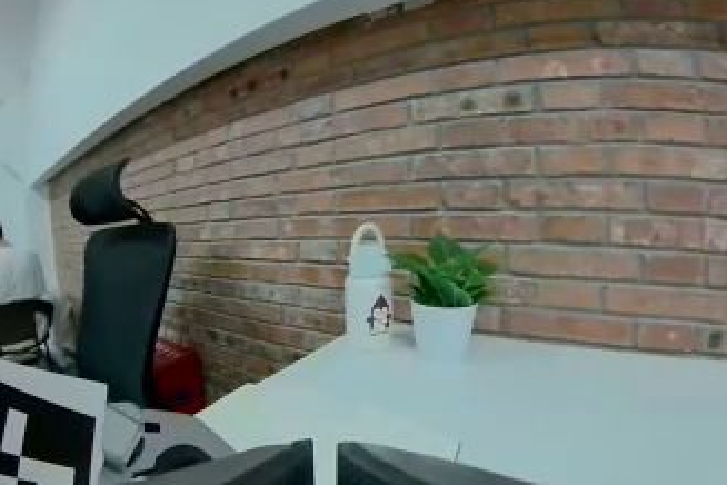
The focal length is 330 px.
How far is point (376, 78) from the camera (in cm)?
69.0
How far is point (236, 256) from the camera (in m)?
1.023
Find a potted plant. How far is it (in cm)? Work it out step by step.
Pixel: (447, 276)
Endpoints: (436, 234), (467, 343)
Span in the image = √((467 − 436)² + (343 − 234)²) = 113 px
Actual span ≈ 18.2 cm
Depth = focal length × actual span / span in the image = 330 × 18.2 / 113 = 53.2 cm
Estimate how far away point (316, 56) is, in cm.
76.4
